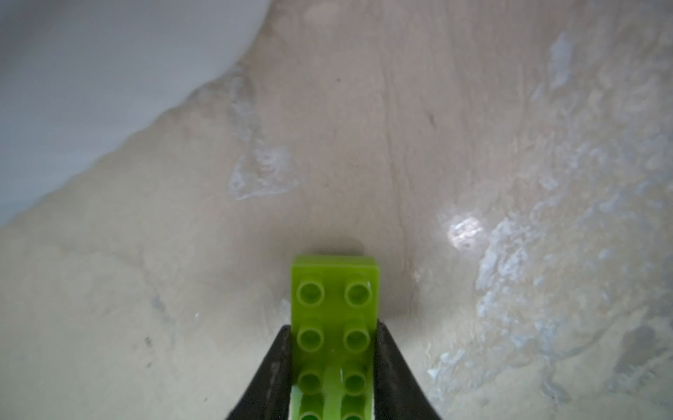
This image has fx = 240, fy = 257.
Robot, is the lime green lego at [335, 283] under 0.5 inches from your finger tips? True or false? false
